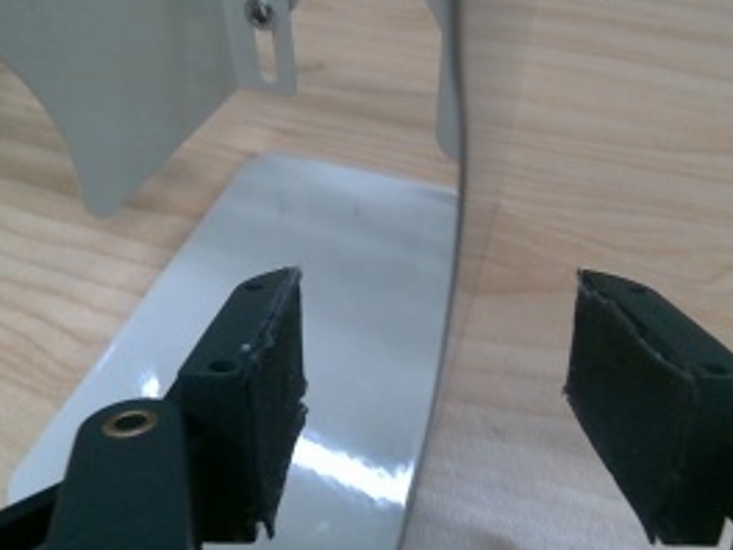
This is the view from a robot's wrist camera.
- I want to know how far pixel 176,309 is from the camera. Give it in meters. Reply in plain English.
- From the lens, pixel 176,309 is about 0.17 meters away.
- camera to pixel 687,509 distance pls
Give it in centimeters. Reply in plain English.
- Looking through the camera, pixel 687,509 is about 7 centimeters away.
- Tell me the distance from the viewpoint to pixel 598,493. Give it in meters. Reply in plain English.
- In camera coordinates, pixel 598,493 has a depth of 0.13 meters.
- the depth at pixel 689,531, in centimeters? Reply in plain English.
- Pixel 689,531 sits 7 centimeters from the camera.
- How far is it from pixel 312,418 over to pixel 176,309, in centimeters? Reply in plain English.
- Pixel 176,309 lies at a distance from pixel 312,418 of about 5 centimeters.
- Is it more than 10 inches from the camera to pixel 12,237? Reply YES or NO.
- NO
